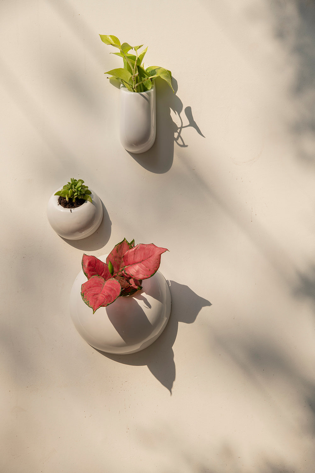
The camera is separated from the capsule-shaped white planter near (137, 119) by 117 centimeters.
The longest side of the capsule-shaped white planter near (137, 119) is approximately 17 centimeters.
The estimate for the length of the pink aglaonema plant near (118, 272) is 22 centimeters.
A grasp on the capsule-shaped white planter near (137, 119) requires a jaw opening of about 10 centimeters.
